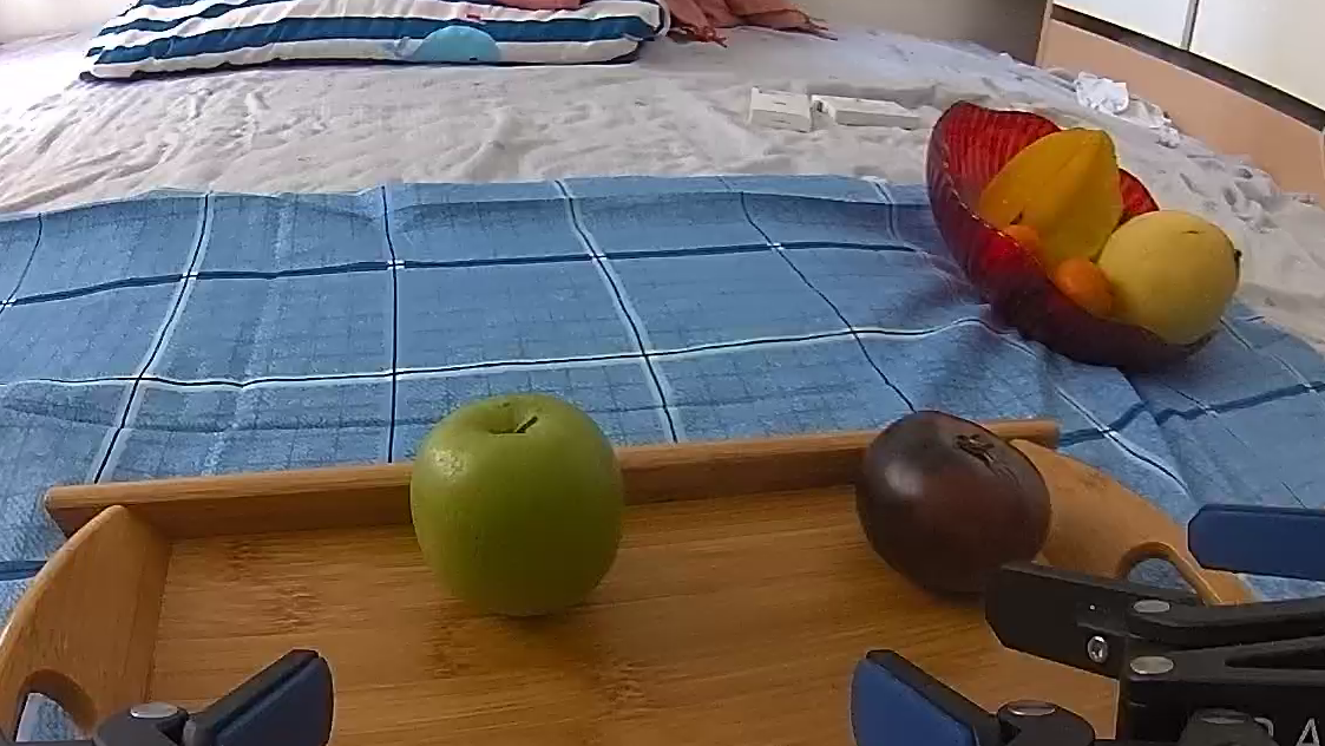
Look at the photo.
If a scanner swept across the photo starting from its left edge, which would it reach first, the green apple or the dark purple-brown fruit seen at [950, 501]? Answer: the green apple
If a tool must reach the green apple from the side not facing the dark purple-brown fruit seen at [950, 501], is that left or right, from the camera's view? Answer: left
